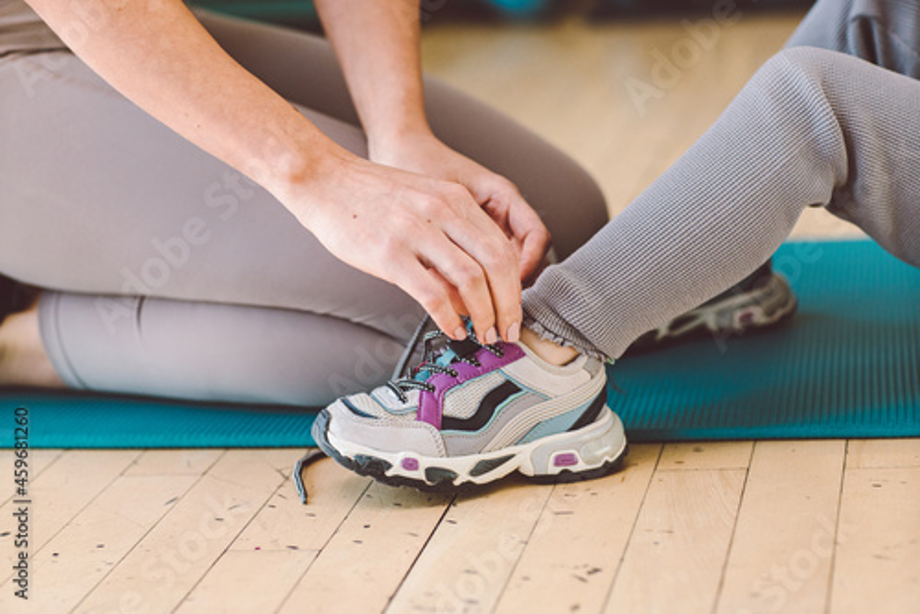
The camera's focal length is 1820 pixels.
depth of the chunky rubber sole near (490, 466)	1.21 m
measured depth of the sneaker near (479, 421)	1.21 m
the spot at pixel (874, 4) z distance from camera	1.31 m
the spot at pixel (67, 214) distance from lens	1.36 m
